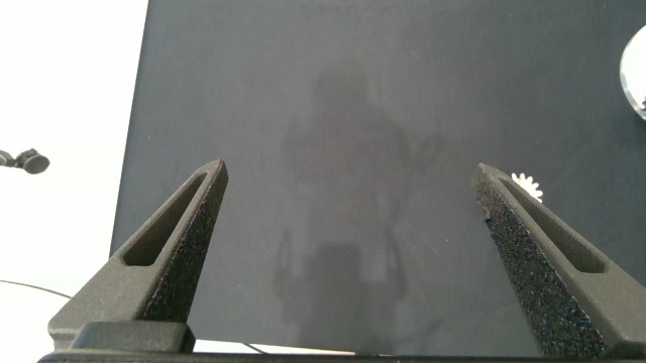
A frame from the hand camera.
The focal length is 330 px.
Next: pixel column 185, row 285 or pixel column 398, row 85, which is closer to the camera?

That would be pixel column 185, row 285.

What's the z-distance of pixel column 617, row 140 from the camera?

Estimated at 338 millimetres.

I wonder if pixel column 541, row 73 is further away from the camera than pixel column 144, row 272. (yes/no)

Yes

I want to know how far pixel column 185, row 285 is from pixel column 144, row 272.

About 14 millimetres.

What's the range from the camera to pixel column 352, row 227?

Estimated at 339 millimetres.

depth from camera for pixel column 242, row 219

Roughly 346 millimetres.

